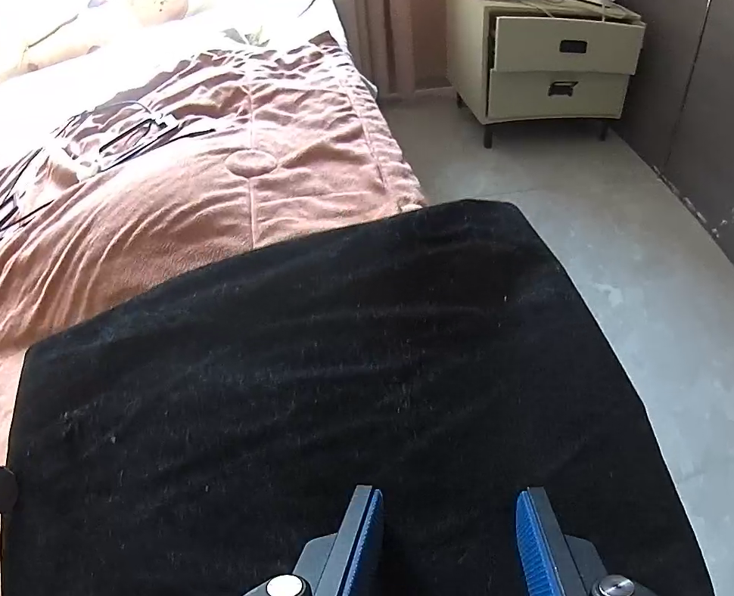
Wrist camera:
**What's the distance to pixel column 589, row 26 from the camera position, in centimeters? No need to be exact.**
I'd estimate 114 cm.

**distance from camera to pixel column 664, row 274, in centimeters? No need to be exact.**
The camera is 100 cm from pixel column 664, row 274.

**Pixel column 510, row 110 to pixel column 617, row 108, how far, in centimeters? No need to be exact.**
37 cm

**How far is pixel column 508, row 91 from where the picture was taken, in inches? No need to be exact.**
That's 52 in.

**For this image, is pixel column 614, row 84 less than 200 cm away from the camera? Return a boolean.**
True

